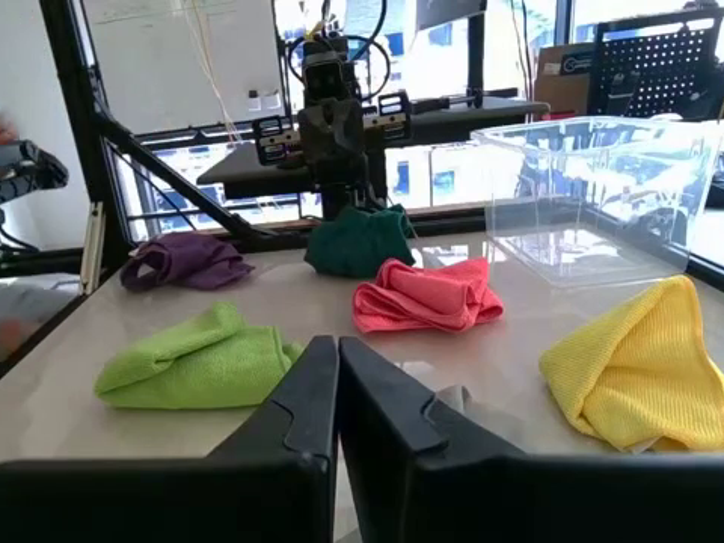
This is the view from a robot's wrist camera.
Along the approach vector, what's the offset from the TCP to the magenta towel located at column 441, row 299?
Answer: 32.3 cm
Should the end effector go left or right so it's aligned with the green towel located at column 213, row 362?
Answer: Left
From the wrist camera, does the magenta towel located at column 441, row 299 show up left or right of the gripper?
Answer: Right
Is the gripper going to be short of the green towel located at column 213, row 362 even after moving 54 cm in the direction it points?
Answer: Nope
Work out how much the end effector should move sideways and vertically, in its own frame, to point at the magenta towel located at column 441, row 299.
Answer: Right by 12.2 cm; down by 12.5 cm
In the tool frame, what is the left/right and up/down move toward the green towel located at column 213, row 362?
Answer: Left by 7.7 cm; down by 14.7 cm
